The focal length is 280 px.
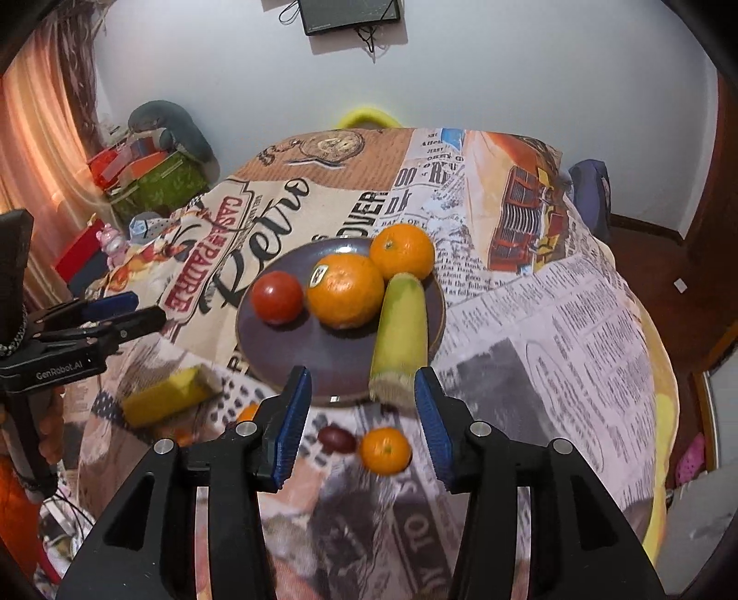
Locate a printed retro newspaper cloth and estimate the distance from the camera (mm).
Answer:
[554,323], 222 mm

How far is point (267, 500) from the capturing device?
0.160 meters

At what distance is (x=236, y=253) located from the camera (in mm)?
352

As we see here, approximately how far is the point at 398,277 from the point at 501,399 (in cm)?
13.3

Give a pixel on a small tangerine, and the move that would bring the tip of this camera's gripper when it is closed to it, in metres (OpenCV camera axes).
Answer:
(385,450), offset (0.015, 0.056, 0.036)

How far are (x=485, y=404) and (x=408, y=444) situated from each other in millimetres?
70

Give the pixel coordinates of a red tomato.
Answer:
(278, 296)

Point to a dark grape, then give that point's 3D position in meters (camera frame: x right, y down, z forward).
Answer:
[338, 439], at (-0.015, 0.092, 0.182)

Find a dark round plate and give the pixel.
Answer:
[286, 351]

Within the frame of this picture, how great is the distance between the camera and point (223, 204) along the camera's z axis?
439 mm

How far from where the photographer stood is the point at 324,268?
0.230 meters

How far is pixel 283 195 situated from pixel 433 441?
17.04 inches

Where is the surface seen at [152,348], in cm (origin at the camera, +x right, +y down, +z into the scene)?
(-24.4, 5.0, 26.7)

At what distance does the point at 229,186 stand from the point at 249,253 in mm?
208

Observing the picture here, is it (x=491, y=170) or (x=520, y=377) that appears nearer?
(x=520, y=377)

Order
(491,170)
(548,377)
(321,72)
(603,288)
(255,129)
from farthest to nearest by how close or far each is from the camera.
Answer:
1. (255,129)
2. (321,72)
3. (491,170)
4. (603,288)
5. (548,377)

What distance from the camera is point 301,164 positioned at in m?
0.474

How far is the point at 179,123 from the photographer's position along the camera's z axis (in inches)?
40.81

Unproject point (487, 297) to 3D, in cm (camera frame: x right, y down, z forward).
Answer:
(12.2, -0.8, 25.6)

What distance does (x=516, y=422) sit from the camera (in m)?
0.179

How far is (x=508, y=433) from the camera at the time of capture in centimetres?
17.5

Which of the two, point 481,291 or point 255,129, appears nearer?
point 481,291
